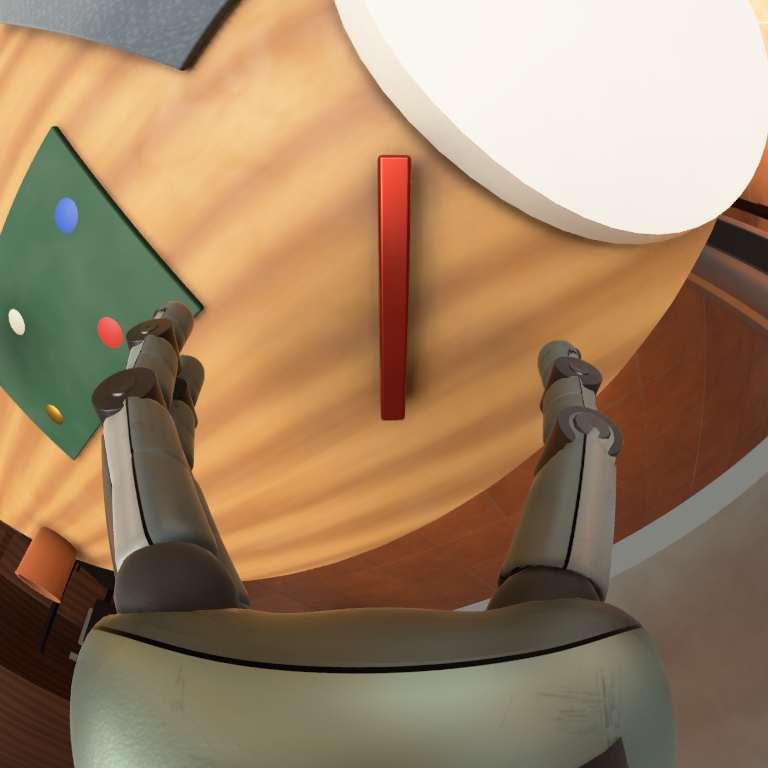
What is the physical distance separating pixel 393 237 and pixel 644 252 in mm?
158

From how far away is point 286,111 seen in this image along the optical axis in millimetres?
125

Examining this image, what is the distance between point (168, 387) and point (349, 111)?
0.139 m

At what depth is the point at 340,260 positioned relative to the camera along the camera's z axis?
0.170 metres

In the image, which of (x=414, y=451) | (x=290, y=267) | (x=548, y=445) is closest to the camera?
(x=548, y=445)

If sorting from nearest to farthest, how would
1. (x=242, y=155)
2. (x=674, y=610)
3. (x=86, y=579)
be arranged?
(x=242, y=155)
(x=86, y=579)
(x=674, y=610)

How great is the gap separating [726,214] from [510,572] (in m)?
1.565

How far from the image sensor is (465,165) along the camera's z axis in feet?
0.430

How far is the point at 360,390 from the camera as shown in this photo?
0.707 ft

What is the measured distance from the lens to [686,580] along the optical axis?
6.349 ft

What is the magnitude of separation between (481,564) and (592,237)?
2.162 meters

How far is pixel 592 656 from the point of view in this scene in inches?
1.06

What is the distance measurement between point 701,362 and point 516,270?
1.640 meters

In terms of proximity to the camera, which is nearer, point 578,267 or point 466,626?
point 466,626

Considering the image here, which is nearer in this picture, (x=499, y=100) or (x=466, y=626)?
(x=466, y=626)

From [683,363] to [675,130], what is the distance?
1.514 m

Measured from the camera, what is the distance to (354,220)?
0.158m

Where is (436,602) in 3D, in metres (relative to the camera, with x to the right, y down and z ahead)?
(0.385, 1.602, 2.244)

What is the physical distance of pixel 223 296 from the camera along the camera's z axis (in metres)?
0.176

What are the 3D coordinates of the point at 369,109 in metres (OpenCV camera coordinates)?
(-0.007, -0.124, 0.127)

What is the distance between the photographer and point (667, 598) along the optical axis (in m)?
1.954

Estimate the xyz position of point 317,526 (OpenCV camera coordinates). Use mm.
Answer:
(-60, 129, 299)

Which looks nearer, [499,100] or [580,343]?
[499,100]
